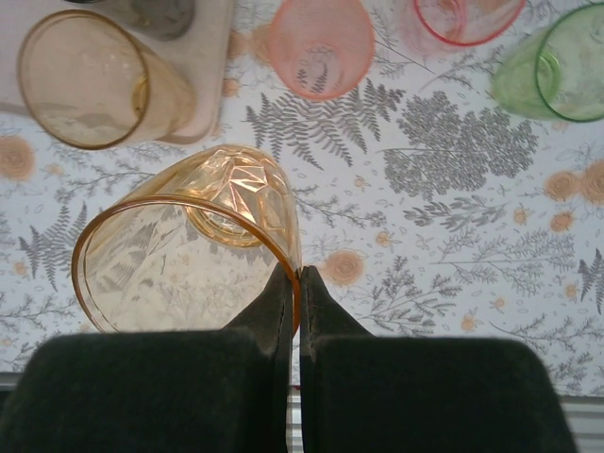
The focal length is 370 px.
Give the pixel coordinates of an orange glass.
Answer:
[184,255]

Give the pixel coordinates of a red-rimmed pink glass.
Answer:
(462,19)

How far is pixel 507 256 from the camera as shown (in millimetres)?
400

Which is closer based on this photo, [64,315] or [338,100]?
[338,100]

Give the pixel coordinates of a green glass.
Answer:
[557, 66]

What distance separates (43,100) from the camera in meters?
0.236

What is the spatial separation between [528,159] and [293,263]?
1.148 ft

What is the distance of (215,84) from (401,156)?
0.198 metres

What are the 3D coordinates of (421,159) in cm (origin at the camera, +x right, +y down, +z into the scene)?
(12.0, -6.7, 37.8)

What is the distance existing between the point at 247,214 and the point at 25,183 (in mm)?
384

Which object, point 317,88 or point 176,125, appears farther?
point 317,88

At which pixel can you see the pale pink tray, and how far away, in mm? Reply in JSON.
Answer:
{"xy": [215, 66], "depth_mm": 357}

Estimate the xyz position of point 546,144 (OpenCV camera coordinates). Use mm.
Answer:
(247, -81, 374)

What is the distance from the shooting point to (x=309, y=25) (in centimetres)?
28.7

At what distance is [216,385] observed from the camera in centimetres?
3.2

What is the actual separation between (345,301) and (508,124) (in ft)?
0.815

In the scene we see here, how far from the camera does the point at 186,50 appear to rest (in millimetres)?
354

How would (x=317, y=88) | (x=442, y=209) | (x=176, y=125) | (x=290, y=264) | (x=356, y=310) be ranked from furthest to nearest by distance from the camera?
(x=356, y=310)
(x=442, y=209)
(x=317, y=88)
(x=176, y=125)
(x=290, y=264)

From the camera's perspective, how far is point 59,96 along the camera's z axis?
9.47 inches

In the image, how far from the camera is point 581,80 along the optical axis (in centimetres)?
35.7

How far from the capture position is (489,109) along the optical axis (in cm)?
36.7
